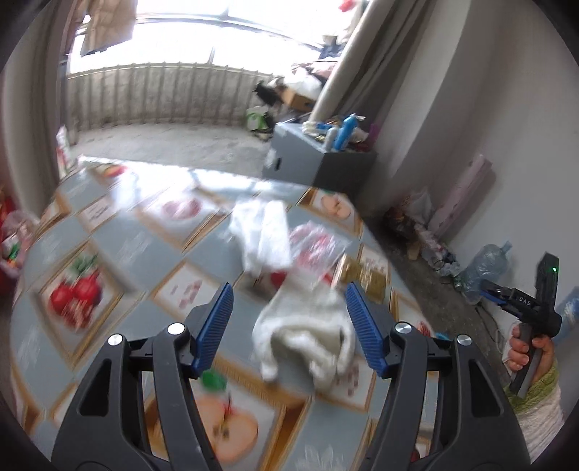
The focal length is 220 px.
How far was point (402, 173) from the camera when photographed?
1.281 metres

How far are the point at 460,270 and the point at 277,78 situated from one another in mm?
1943

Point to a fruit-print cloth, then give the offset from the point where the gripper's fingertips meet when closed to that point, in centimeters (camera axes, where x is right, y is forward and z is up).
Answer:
(109, 236), offset (-24.9, 9.8, 2.7)

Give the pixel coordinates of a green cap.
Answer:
[212, 380]

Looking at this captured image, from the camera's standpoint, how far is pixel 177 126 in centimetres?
167.0

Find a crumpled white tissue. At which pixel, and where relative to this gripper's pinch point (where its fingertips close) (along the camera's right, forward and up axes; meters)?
(304, 337), offset (0.015, 0.089, -0.081)

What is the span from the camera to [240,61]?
5.230 ft

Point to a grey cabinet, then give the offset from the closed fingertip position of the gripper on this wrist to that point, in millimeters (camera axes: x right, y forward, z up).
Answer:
(311, 159), offset (94, 846, 355)

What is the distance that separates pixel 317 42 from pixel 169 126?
1659 mm

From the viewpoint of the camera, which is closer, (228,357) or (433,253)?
(228,357)

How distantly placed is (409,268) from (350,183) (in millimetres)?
625

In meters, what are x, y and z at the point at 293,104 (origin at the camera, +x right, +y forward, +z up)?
(0.014, 1.393, 0.885)

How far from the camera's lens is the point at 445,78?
0.822 m

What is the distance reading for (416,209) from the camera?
142.1cm

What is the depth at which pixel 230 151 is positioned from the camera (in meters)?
1.546

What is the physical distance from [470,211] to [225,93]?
2358 mm

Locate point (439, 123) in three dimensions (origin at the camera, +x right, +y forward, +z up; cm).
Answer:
(95.6, 107.2, 68.5)

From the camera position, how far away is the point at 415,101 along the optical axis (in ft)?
3.403

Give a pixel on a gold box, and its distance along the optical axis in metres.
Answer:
[362,275], 0.288 metres

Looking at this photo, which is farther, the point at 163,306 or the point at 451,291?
the point at 451,291

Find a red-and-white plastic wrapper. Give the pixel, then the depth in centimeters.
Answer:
(315, 246), 34.2 centimeters

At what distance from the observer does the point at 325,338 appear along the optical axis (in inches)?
9.21

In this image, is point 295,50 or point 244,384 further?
point 295,50
